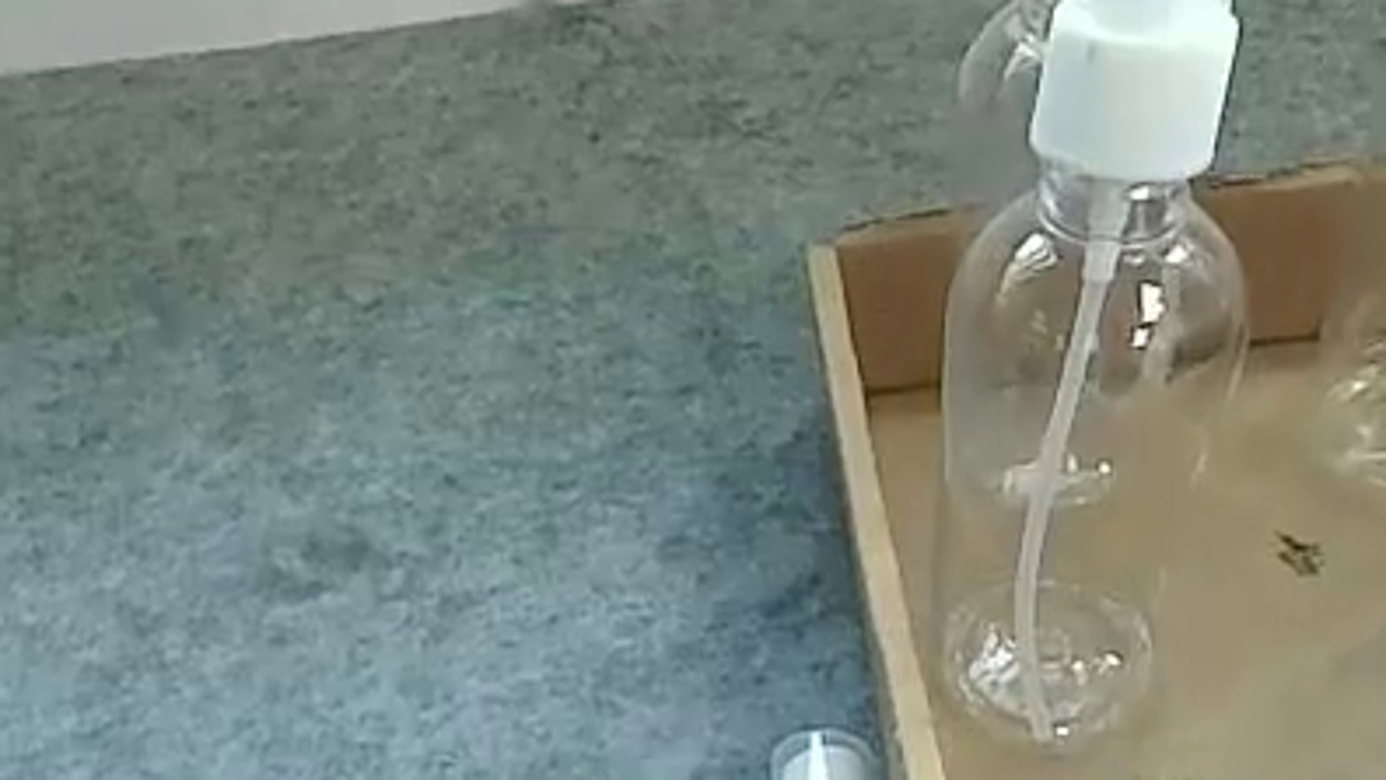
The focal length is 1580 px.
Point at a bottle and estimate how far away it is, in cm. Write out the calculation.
Position in the image: (1100, 327)
Edges: (963, 262), (1239, 277)
Size in the image = √((1239 − 963)² + (277 − 262)²) = 276 px
Real size ≈ 3.7 cm
Distance from the camera = focal length × real size / size in the image = 1580 × 3.7 / 276 = 21.2 cm
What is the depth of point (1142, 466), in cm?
22.8
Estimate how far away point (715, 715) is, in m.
0.286
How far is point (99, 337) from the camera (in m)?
0.374
